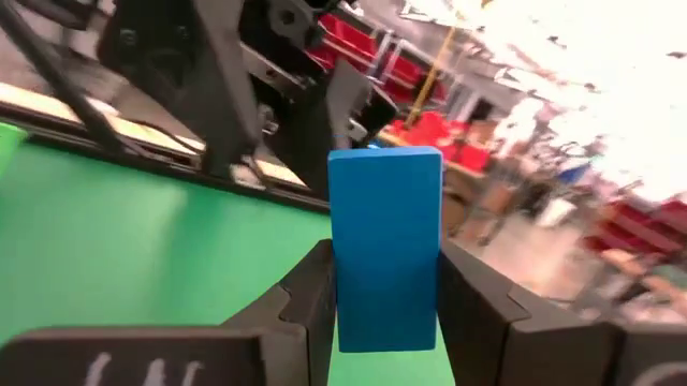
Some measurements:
Depth to the point at column 673, row 211, please.
Answer:
3.03 m.
What distance separates the point at column 668, row 79 from the camera?
Answer:
3.15 m.
whats closer to the camera the point at column 18, row 105 or the point at column 415, row 56
Answer:
The point at column 18, row 105.
Compute the depth of the point at column 215, row 94 in camera coordinates.
Answer:
0.12 m.
i need the depth for the point at column 466, row 143
Answer:
2.71 m.
